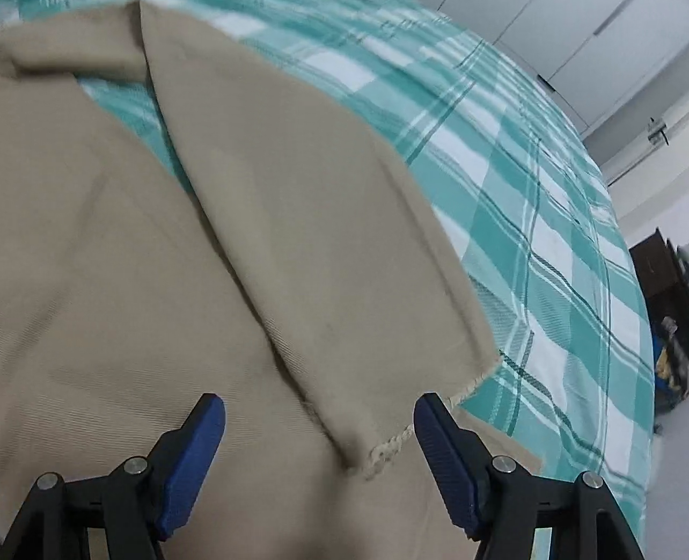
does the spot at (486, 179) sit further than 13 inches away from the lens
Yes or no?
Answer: yes
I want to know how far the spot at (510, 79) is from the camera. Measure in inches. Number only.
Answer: 36.3
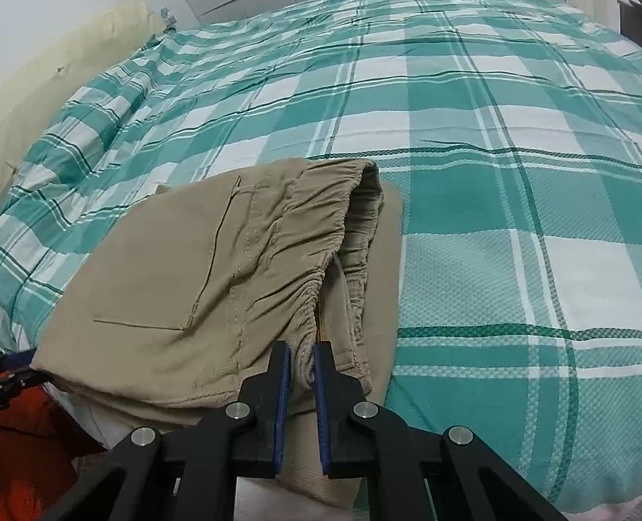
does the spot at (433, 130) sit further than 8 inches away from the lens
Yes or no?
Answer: yes
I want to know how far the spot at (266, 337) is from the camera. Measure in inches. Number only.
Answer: 5.7
